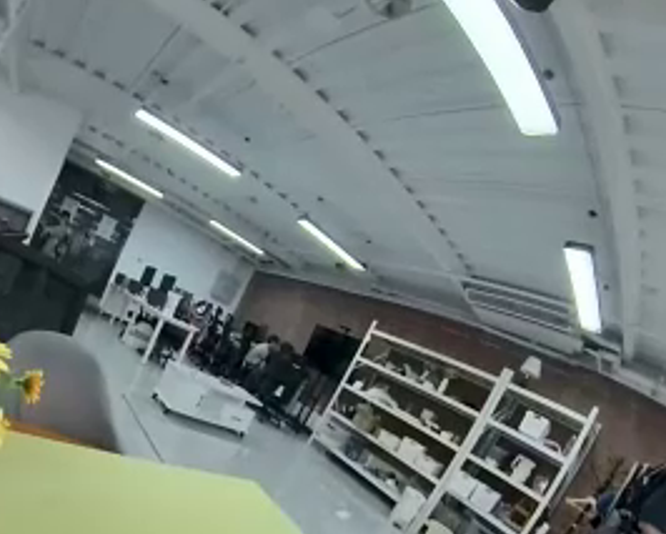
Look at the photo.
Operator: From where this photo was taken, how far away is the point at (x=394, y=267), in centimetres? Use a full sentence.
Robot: Looking through the camera, the point at (x=394, y=267) is about 528.5 centimetres away.
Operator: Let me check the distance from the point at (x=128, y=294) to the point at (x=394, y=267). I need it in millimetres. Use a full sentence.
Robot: The point at (x=394, y=267) lies at a distance from the point at (x=128, y=294) of about 3427 millimetres.
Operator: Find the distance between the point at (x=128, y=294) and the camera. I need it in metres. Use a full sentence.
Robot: From where the picture was taken, the point at (x=128, y=294) is about 4.305 metres away.
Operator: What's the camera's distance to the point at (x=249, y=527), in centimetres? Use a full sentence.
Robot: The point at (x=249, y=527) is at a depth of 44.3 centimetres.
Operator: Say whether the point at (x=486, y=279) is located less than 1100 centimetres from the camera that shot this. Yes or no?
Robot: yes
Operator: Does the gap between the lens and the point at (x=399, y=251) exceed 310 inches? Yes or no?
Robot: no
